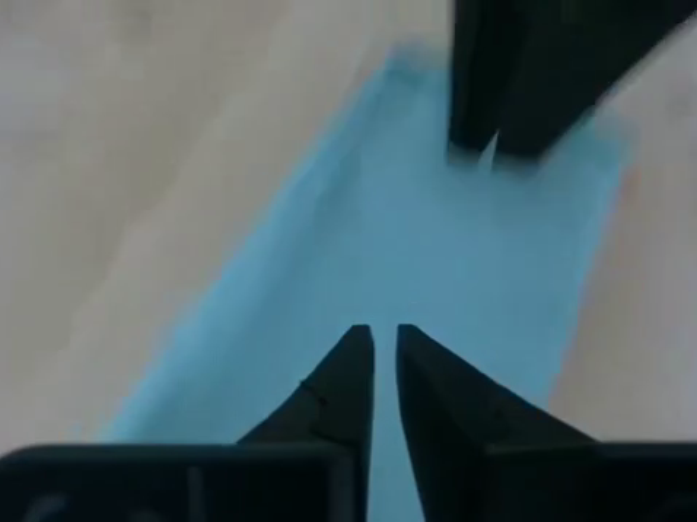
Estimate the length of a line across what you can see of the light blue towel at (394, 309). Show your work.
True size ≈ 12.7 cm
Opposite edges: (261, 222), (537, 403)
Size in pixels = √((537 - 261)² + (403 - 222)²) = 330 px
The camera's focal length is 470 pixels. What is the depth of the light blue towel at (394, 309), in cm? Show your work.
Depth = focal length × true size / size in pixels = 470 × 12.7 / 330 = 18.1 cm
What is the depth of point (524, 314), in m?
0.191
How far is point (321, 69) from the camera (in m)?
0.230
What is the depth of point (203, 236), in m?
0.182
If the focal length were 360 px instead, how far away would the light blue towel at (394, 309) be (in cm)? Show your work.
Depth = focal length × true size / size in pixels = 360 × 12.7 / 330 = 13.9 cm
